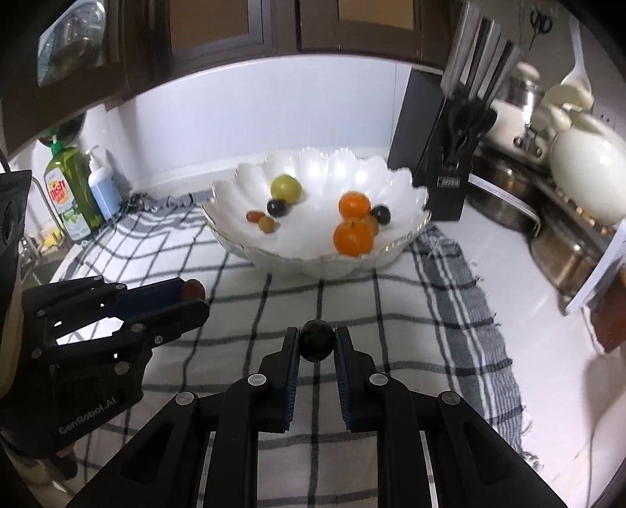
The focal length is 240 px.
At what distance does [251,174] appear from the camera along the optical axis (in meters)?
0.35

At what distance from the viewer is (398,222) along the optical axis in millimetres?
287

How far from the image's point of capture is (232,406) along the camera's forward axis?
0.210 ft

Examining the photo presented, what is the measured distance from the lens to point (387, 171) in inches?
13.42

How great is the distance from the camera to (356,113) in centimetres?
38.3

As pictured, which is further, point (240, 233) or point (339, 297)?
point (240, 233)

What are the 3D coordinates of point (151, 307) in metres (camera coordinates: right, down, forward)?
(-0.105, 0.025, 0.125)

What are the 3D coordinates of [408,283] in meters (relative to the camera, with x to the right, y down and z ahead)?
(0.103, 0.016, 0.258)

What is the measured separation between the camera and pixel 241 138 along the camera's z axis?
1.298ft

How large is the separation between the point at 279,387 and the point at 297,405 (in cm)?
11.5

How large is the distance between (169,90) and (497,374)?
631mm

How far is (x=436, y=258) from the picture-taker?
0.28 m

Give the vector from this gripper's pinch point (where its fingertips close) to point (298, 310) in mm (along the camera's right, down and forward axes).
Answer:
(-19, 5, 109)

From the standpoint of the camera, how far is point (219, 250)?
0.31 metres

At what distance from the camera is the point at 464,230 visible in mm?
329

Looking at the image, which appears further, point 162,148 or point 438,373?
point 162,148

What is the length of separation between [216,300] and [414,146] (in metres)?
0.33

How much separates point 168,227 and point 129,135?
24.6 centimetres

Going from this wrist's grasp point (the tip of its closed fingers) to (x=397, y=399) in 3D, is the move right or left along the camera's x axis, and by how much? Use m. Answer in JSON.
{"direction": "right", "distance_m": 0.025}

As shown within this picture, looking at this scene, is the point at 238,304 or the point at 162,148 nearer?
the point at 238,304

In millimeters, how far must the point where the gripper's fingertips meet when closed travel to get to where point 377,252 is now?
103

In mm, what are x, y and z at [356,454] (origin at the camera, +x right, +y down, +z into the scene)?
(30, 139, 140)

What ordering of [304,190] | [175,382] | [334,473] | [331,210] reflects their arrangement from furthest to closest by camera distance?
[304,190] > [331,210] > [175,382] > [334,473]

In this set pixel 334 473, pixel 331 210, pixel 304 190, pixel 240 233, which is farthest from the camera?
pixel 304 190

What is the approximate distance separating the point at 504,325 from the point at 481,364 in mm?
69

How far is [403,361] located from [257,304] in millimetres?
154

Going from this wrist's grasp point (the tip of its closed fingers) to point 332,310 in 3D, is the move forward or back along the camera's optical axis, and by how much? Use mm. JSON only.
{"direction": "forward", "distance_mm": 108}
